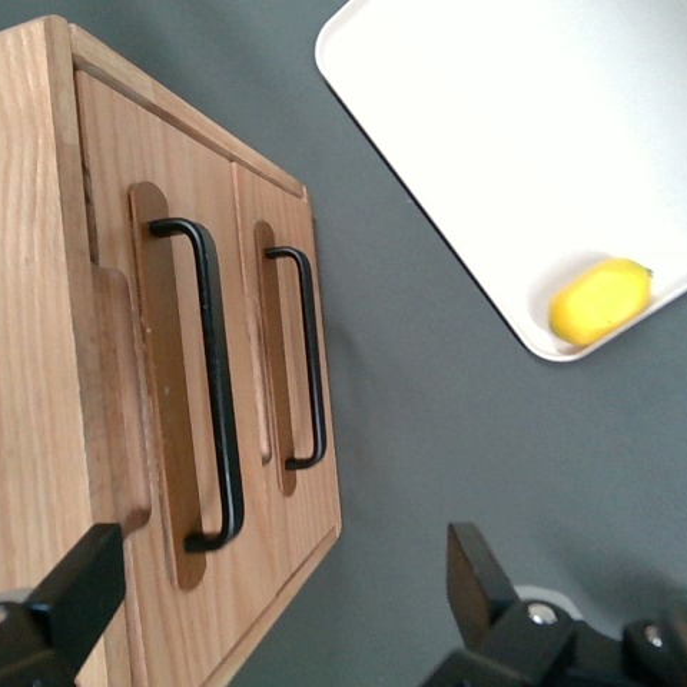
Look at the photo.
Operator: is the yellow fruit at pixel <611, 292> too wide for a gripper opening of 4 inches? Yes or no?
Robot: No.
Operator: can you tell me if the yellow fruit at pixel <611, 292> is down or up from the black handle at pixel <198, 543> in the picture?
Robot: up
Operator: Looking at the yellow fruit at pixel <611, 292>, would the black handle at pixel <198, 543> have to come closer to the camera or go farther from it to end up there?
Robot: farther
Operator: When the black handle at pixel <198, 543> is moved to the yellow fruit at pixel <611, 292>, does it go right or left in the photo?
Robot: right
